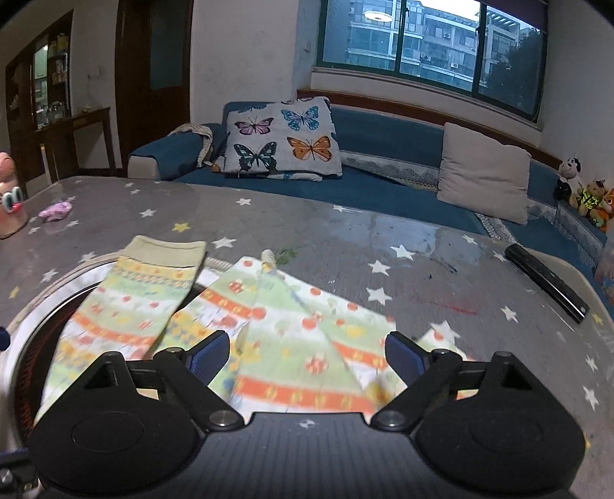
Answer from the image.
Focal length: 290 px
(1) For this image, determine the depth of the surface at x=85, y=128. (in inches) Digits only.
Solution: 75.6
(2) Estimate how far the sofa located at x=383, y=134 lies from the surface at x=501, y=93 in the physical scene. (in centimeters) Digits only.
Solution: 147.3
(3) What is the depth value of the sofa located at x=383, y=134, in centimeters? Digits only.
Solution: 146.5
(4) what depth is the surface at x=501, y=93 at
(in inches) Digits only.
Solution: 66.8
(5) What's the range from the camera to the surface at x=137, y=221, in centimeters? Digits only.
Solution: 34.0
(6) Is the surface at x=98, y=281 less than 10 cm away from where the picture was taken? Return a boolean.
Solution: False
